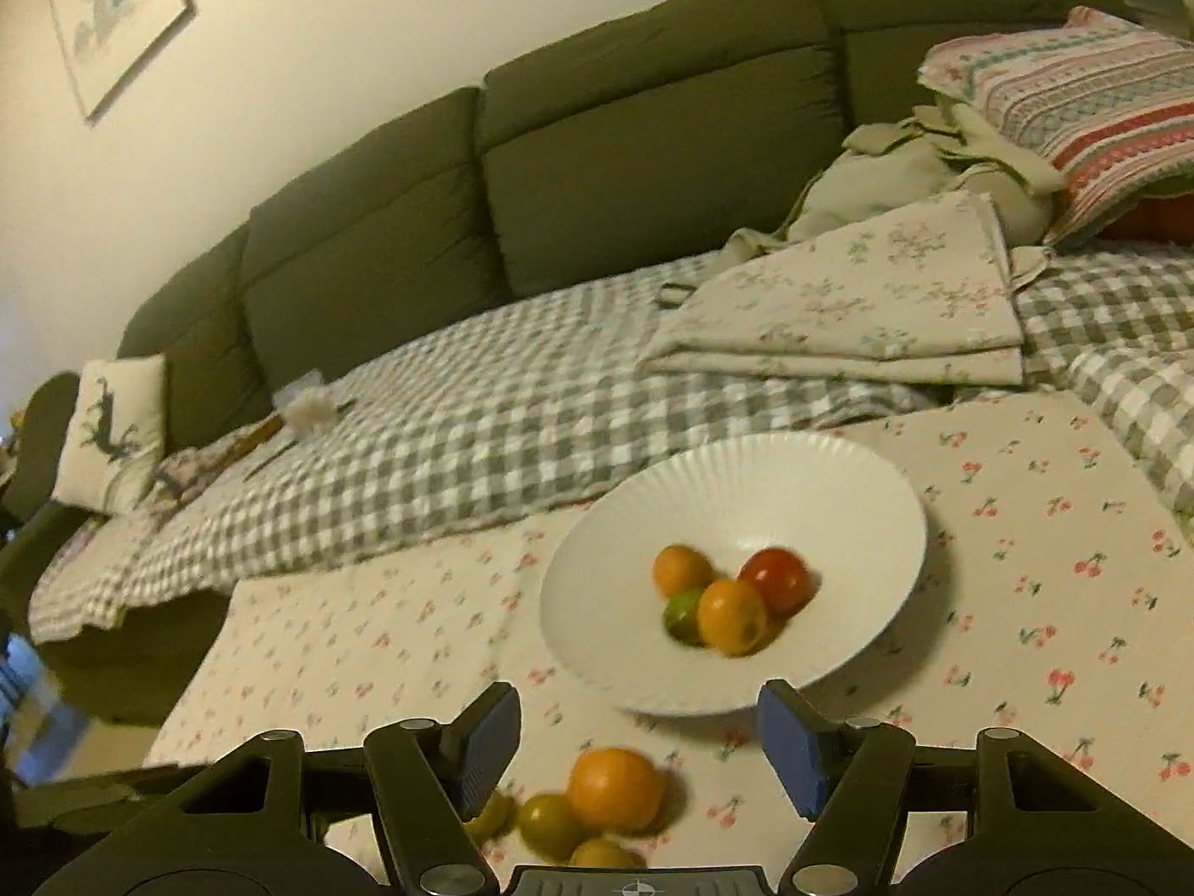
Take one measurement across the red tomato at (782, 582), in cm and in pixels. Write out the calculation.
True size ≈ 3.7 cm
Edges: (756, 553), (803, 606)
Size in pixels = sqrt((803 - 756)^2 + (606 - 553)^2) = 71 px
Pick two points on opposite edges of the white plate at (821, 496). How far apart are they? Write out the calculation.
True size ≈ 20.8 cm
Edges: (545, 638), (921, 508)
Size in pixels = sqrt((921 - 545)^2 + (638 - 508)^2) = 398 px
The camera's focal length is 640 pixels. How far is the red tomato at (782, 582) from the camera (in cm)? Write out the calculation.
Depth = focal length * true size / size in pixels = 640 * 3.7 / 71 = 33.4 cm
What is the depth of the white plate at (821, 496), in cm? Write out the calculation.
Depth = focal length * true size / size in pixels = 640 * 20.8 / 398 = 33.4 cm
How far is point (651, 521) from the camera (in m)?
0.40
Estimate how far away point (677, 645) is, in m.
0.33
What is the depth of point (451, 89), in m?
0.96
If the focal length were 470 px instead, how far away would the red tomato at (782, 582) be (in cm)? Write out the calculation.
Depth = focal length * true size / size in pixels = 470 * 3.7 / 71 = 24.5 cm
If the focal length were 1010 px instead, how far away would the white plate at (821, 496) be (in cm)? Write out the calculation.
Depth = focal length * true size / size in pixels = 1010 * 20.8 / 398 = 52.8 cm
